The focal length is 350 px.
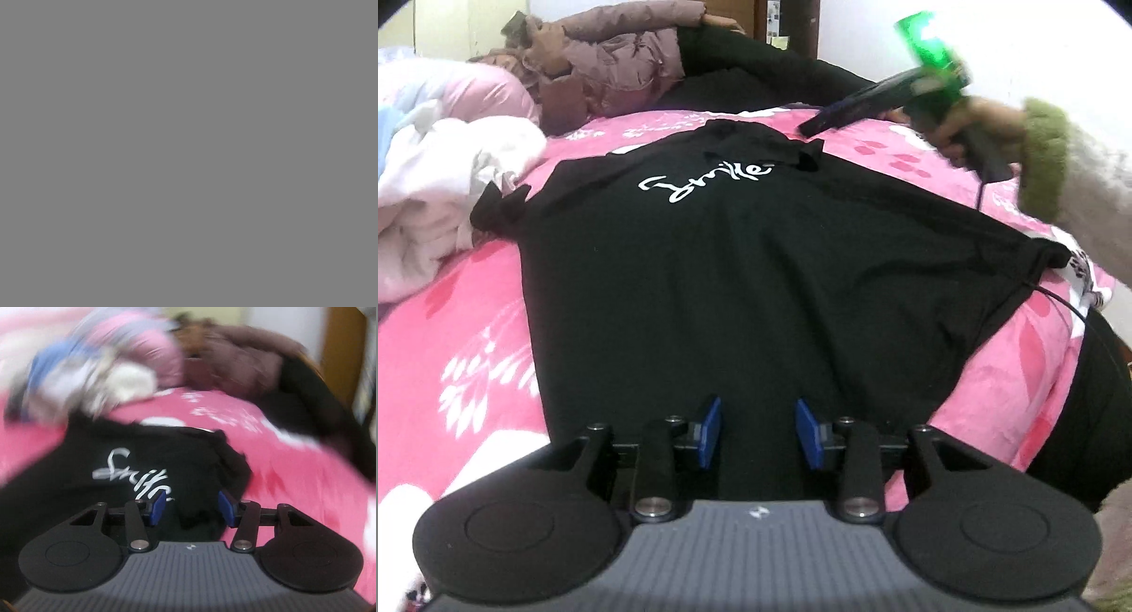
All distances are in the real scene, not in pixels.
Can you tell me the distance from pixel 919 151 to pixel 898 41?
1.278 meters

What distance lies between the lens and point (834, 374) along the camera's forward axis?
173mm

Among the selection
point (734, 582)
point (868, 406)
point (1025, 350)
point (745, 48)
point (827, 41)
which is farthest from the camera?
point (827, 41)

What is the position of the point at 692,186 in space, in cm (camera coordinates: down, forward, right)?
(-14.0, 34.6, -6.9)

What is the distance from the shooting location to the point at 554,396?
0.155 m

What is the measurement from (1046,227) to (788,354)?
1.421 ft

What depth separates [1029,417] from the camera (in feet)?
0.595

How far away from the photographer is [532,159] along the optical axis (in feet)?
1.472

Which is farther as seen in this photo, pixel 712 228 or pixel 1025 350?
pixel 712 228

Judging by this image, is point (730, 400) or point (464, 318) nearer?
point (730, 400)

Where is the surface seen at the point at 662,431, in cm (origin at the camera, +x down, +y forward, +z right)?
(3.2, 9.4, -2.7)

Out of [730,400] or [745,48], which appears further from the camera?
[745,48]

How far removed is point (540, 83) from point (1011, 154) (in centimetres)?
84.9

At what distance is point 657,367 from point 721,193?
217mm

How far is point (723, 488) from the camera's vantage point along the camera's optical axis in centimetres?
12.6

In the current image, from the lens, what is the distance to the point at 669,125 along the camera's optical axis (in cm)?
59.7

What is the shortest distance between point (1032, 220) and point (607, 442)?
1.694 feet

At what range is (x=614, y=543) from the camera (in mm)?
47

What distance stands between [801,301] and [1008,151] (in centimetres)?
24.1

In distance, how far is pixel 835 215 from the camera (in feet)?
0.980

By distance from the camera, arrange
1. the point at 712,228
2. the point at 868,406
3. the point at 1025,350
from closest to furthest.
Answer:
the point at 868,406 → the point at 1025,350 → the point at 712,228

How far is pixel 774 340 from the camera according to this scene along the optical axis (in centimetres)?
18.9

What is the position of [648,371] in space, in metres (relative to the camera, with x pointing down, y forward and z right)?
(0.026, 0.174, -0.056)
